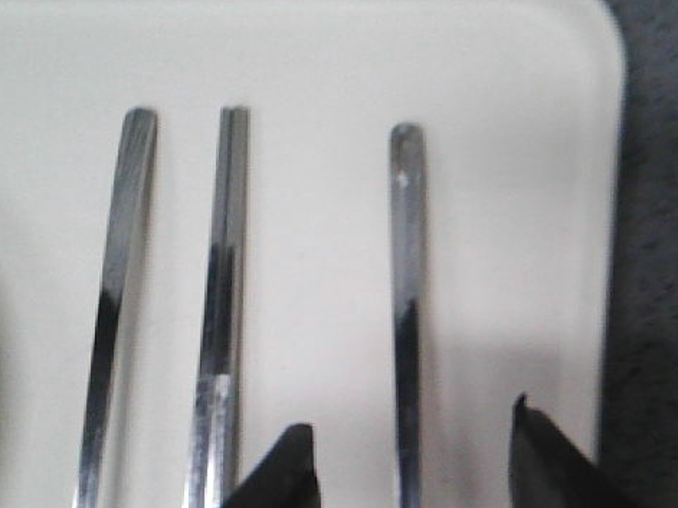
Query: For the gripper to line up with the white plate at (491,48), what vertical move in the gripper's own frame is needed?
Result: Up: 2.4 inches
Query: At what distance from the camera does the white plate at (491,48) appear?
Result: 7.8 inches
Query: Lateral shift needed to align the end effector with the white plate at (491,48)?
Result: Right: 0.8 inches
